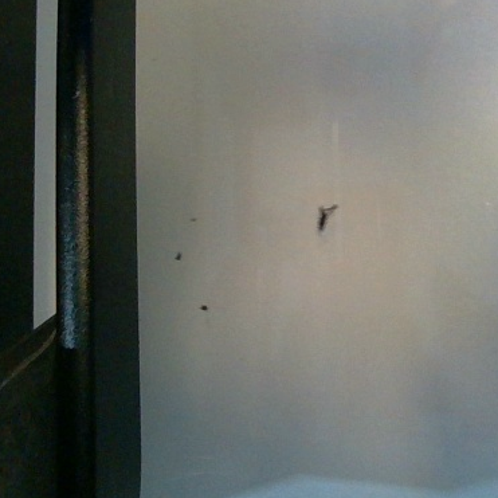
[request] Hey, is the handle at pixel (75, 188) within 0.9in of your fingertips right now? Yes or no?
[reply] no
